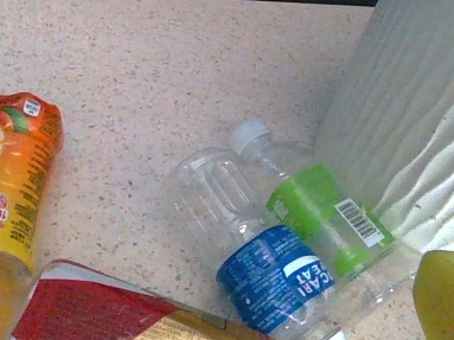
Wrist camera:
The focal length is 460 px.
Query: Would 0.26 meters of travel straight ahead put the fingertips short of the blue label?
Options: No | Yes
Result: No
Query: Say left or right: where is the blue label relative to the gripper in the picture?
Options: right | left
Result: right
